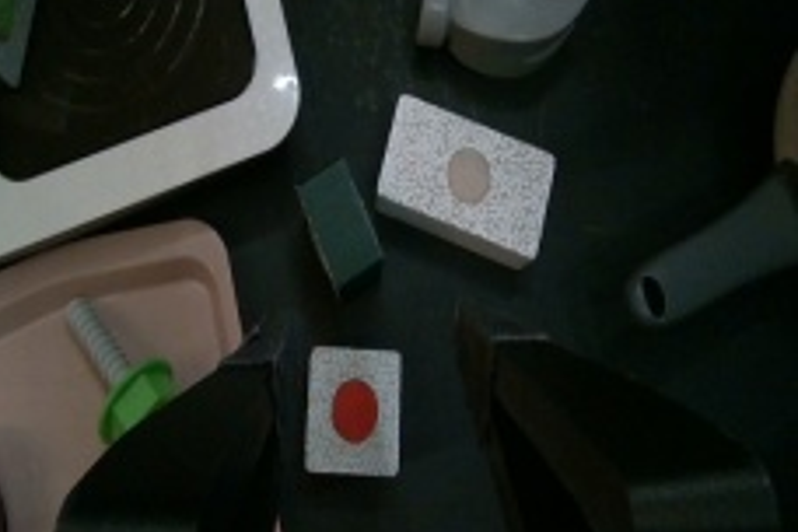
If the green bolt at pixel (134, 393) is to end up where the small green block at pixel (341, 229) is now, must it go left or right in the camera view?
right
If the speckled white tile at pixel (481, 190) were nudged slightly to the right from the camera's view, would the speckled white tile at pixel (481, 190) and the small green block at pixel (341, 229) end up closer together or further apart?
further apart
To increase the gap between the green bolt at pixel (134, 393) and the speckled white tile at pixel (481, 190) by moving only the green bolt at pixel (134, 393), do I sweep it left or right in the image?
left
